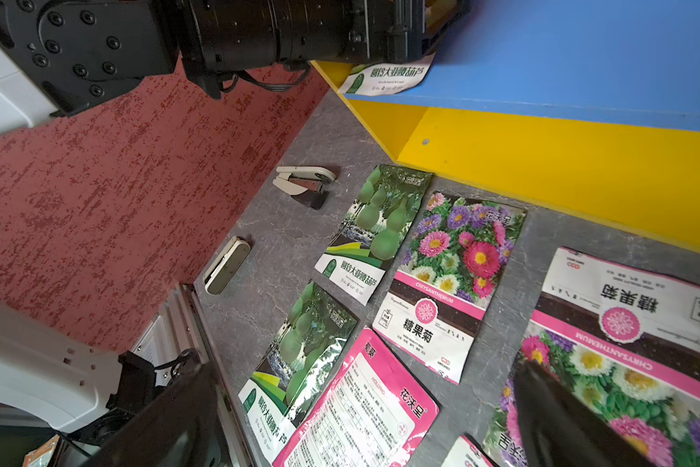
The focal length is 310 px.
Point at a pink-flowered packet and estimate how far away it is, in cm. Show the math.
Pixel: (354, 444)
Endpoints: (317, 401), (407, 461)
Apparent size = √((407 − 317)² + (461 − 401)²) = 108 px
Real size ≈ 11.4 cm
Depth = focal length × real size ÷ apparent size = 310 × 11.4 ÷ 108 = 32.7 cm
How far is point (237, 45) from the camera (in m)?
0.199
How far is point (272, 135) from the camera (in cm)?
74.0
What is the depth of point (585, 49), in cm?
19.5
